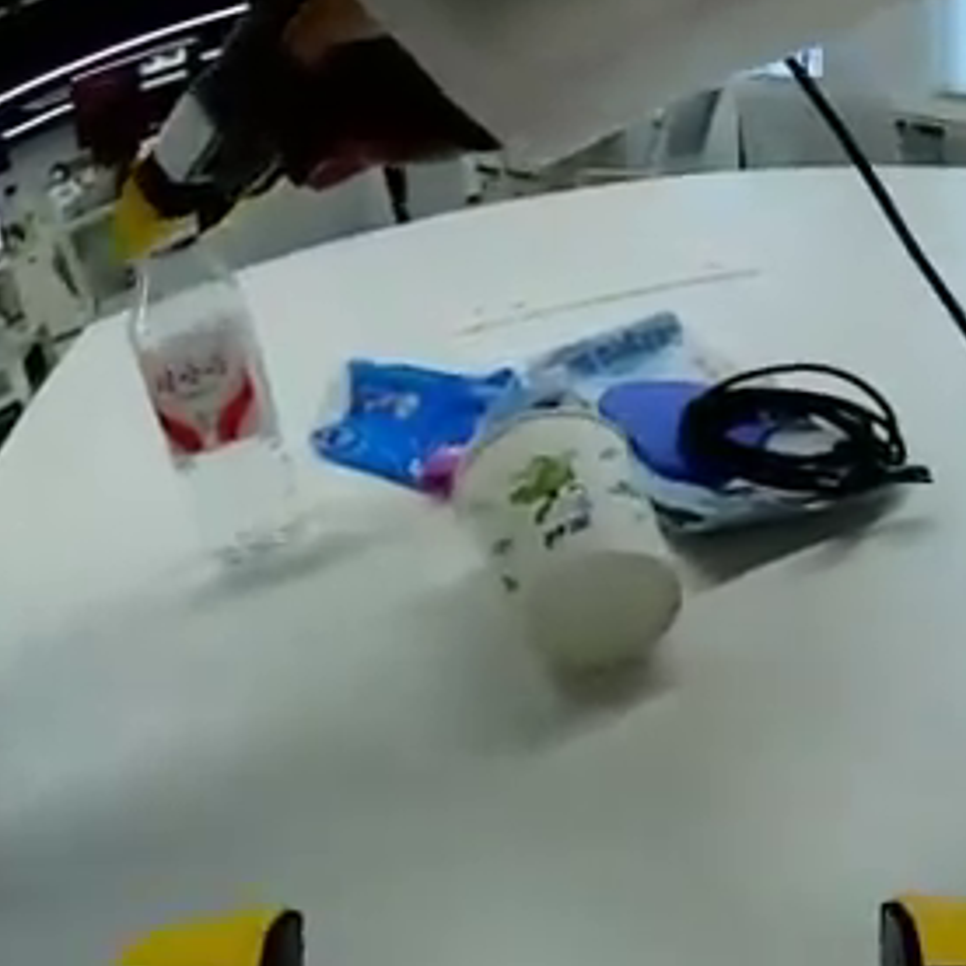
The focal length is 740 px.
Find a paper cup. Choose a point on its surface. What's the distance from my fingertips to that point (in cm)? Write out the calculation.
Where the fingertips would meet: at (576, 874), depth: about 12.4 cm
Paper cup: at (551, 505), depth: about 24.6 cm
Forward = object depth - fingertip depth = 24.6 - 12.4 = 12.2 cm
Right of the fingertips: about -1.1 cm
Down from the fingertips: about -7.8 cm
Straight-line distance = sqrt(forward^2 + right^2 + down^2) = sqrt(12.2^2 + (-1.1)^2 + (-7.8)^2) = 14.5 cm
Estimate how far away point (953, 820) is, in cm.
19.7
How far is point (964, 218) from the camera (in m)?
0.85
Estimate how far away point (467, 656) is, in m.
0.27
